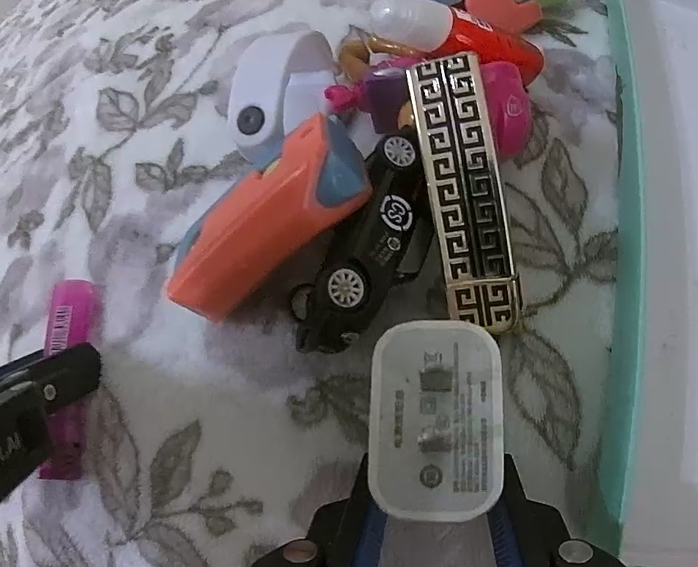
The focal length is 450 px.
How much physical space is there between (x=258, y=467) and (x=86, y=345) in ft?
0.276

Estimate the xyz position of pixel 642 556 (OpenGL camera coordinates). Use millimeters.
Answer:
(84, -79, -92)

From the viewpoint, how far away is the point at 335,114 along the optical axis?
0.167 m

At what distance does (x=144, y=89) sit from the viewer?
0.725ft

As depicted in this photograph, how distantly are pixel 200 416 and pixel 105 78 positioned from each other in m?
0.232

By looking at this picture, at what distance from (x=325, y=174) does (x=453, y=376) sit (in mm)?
60

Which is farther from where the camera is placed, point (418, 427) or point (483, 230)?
point (483, 230)

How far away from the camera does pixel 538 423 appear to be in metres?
0.118

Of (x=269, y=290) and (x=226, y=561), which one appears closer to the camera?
(x=226, y=561)

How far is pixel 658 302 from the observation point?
0.393ft

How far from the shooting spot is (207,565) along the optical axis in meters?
0.121

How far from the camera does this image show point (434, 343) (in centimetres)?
9.2

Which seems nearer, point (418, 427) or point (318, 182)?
point (418, 427)

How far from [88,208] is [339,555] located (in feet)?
0.644

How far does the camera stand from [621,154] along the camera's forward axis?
0.143 metres

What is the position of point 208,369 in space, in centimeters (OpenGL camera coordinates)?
(-4.8, -2.7, -14.7)

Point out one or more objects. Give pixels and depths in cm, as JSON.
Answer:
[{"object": "white charger plug", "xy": [437, 419], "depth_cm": 8.6}, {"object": "toy car", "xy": [369, 257], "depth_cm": 11.7}, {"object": "gold patterned bar", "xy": [472, 176], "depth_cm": 11.4}]

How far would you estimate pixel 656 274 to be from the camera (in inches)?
4.85
